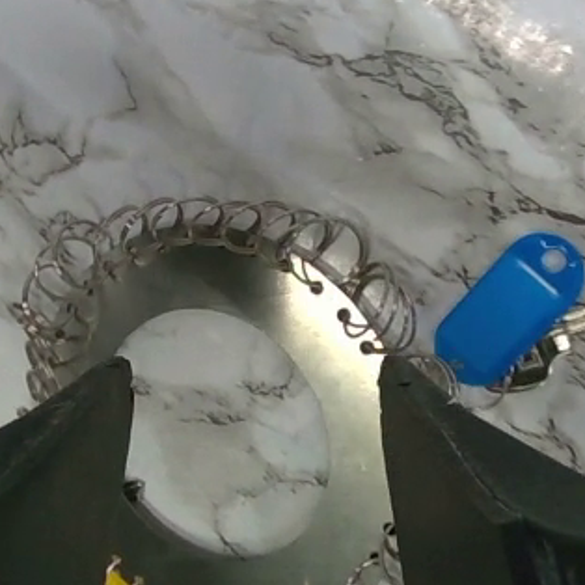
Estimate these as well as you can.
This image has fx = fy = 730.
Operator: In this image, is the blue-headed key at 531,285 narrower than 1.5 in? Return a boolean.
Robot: True
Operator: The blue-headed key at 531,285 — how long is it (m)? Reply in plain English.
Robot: Lengthwise, the blue-headed key at 531,285 comes in at around 0.046 m.
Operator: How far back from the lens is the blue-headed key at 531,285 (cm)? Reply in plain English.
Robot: The z-distance from the camera to the blue-headed key at 531,285 is 19.4 cm.
